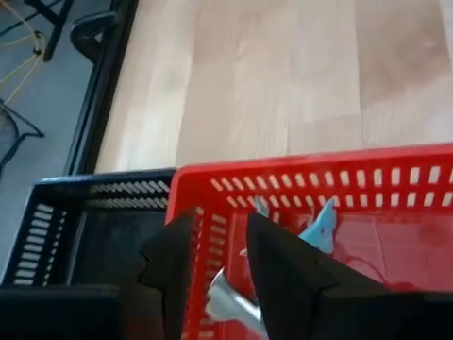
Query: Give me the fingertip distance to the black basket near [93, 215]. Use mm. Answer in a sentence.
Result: That's about 196 millimeters.
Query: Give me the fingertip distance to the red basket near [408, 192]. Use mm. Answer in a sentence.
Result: That's about 102 millimeters.
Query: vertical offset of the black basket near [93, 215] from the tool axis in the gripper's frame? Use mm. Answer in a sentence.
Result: You'd move 76 millimeters down.
